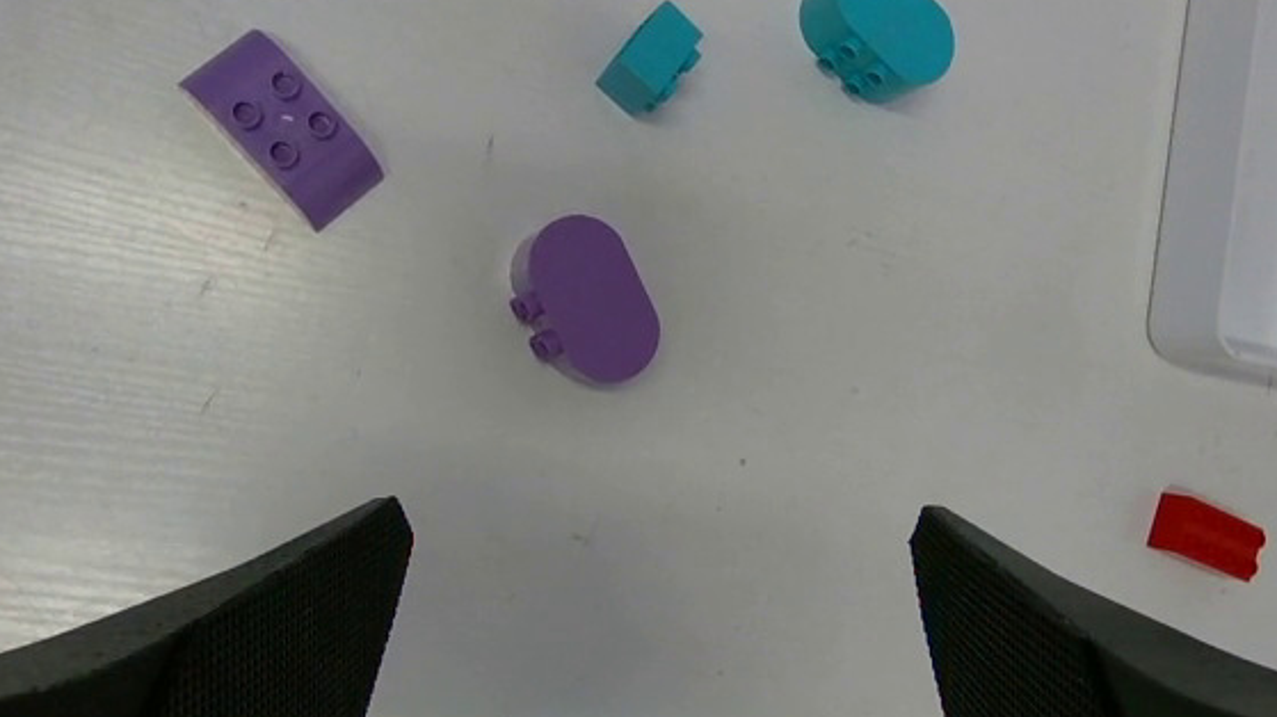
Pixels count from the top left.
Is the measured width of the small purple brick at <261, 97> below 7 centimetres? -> yes
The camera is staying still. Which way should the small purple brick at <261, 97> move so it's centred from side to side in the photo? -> right
